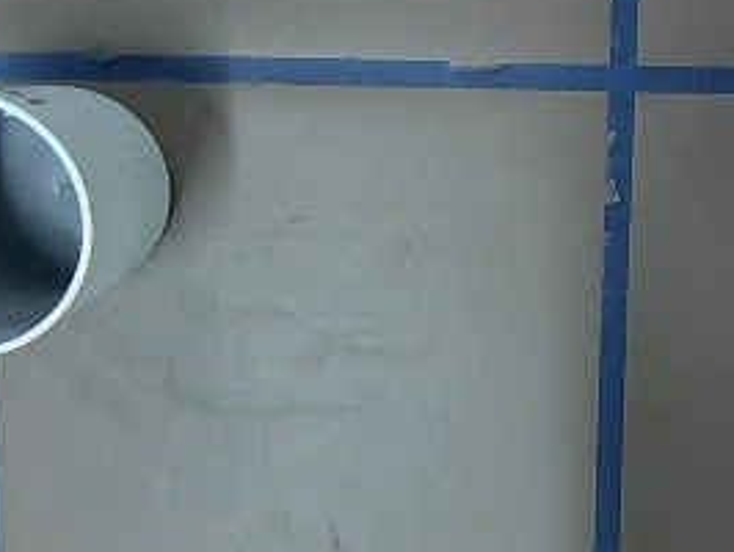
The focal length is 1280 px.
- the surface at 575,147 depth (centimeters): 46.7
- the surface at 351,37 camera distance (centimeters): 47.0
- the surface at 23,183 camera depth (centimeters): 49.7
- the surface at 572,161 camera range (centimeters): 46.8
